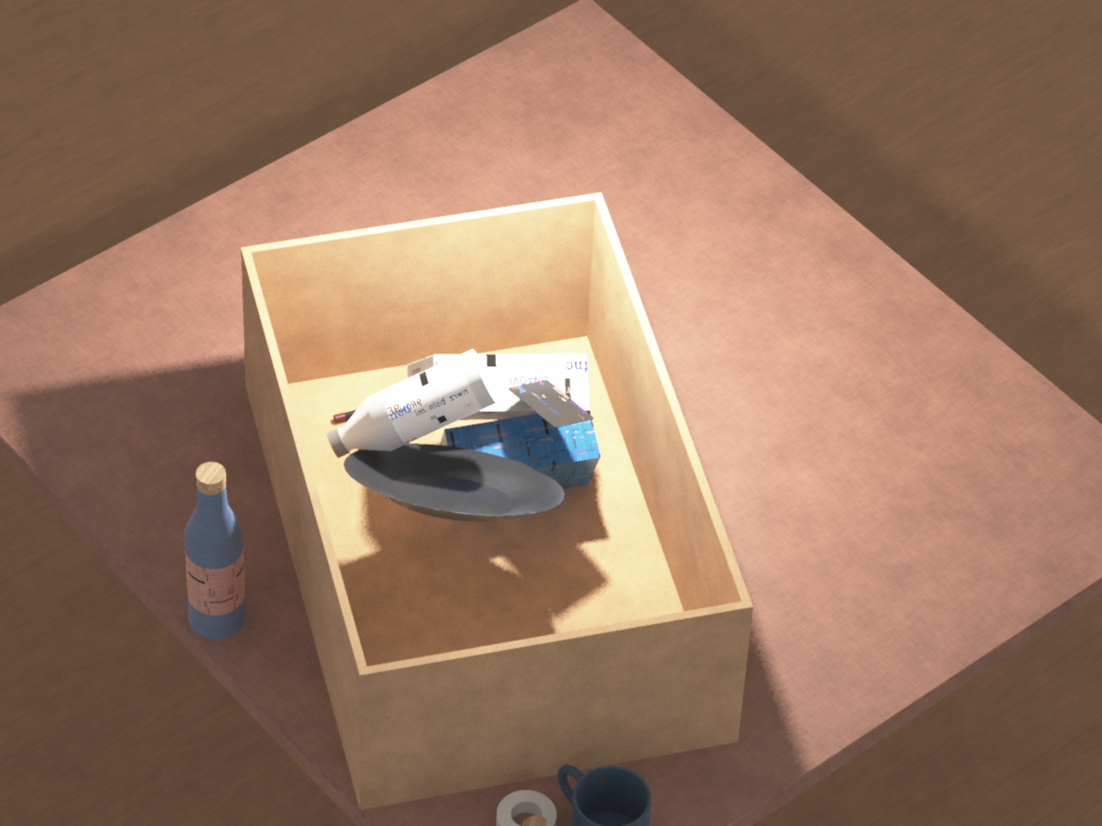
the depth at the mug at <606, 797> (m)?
Approximately 4.03 metres.
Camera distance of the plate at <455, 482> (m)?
It's roughly 4.18 metres from the lens.
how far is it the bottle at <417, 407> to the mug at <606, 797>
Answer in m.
It comes to 0.46 metres.
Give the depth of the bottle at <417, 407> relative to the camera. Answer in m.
I'd estimate 4.14 metres.
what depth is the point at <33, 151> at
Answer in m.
Roughly 5.76 metres.
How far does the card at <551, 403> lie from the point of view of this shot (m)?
Roughly 4.21 metres.
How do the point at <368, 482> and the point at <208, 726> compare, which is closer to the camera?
Going with the point at <368, 482>.
